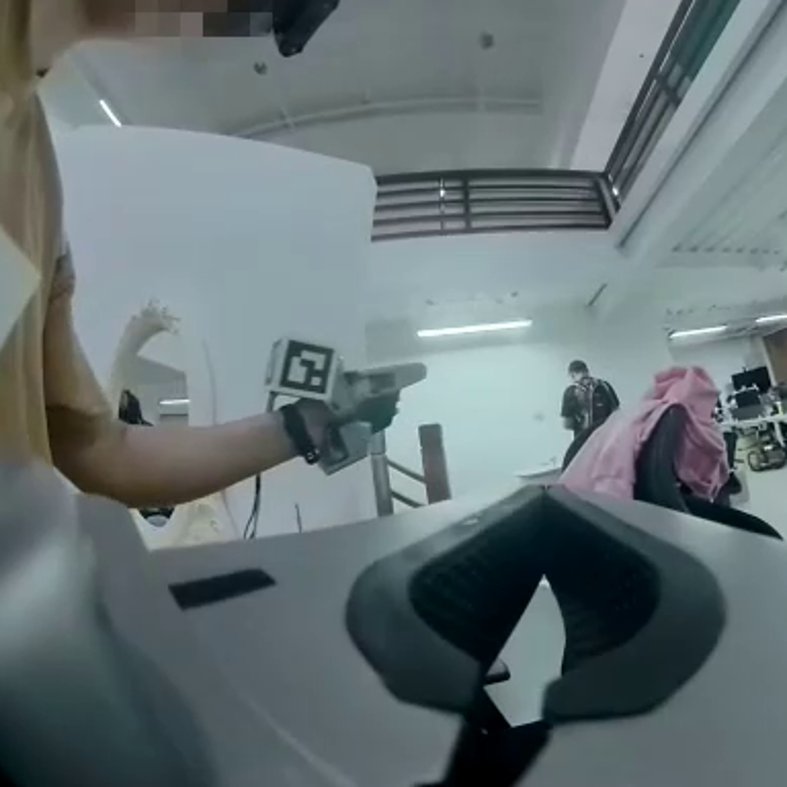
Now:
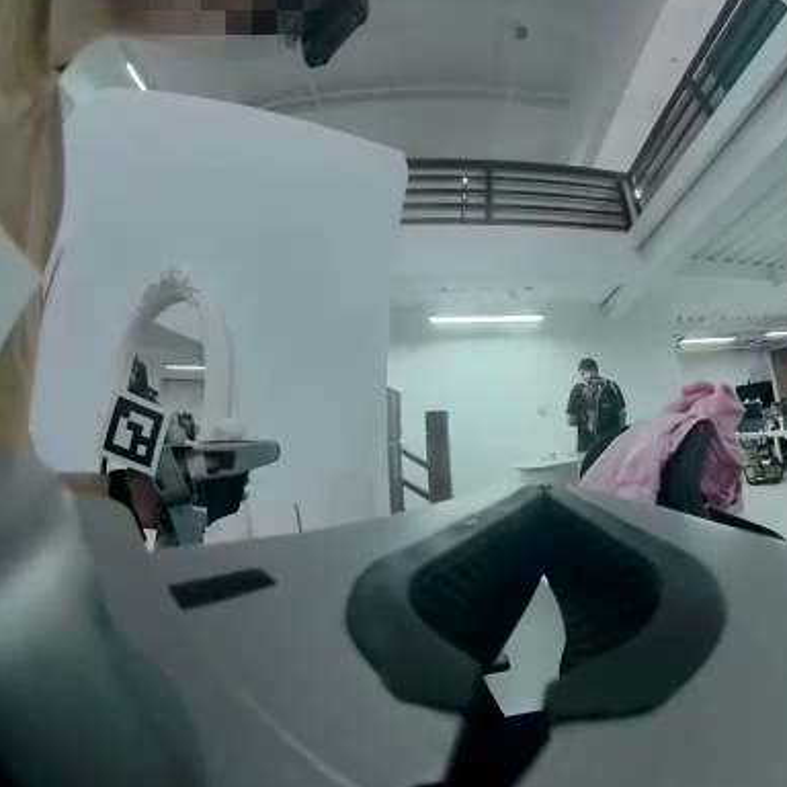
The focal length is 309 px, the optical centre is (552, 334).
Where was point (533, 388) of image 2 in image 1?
[527, 394]
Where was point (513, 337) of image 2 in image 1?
[502, 344]
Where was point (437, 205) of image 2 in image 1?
[417, 219]
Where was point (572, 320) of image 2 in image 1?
[560, 323]
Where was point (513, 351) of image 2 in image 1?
[504, 358]
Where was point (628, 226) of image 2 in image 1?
[607, 224]
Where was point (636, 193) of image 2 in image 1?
[613, 191]
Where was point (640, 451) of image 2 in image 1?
[614, 443]
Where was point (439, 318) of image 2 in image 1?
[427, 331]
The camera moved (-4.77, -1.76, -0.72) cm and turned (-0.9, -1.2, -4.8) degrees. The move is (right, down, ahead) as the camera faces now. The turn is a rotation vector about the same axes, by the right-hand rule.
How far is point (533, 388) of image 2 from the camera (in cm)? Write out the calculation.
In image 1: (527, 394)
Lens distortion: small
With the camera's turn undone = (527, 394) rotated by (0.9, 1.2, 4.8) degrees = (529, 387)
Shift in x = 529 − 533 = -4 px, too small to triangulate
Depth by eye ≈ 357.5 cm
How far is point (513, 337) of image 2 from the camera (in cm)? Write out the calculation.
In image 1: (502, 344)
Lens distortion: small
With the camera's turn undone = (502, 344) rotated by (0.9, 1.2, 4.8) degrees = (508, 335)
Shift in x = 508 − 513 = -5 px, too small to triangulate
Depth by eye ≈ 369.4 cm
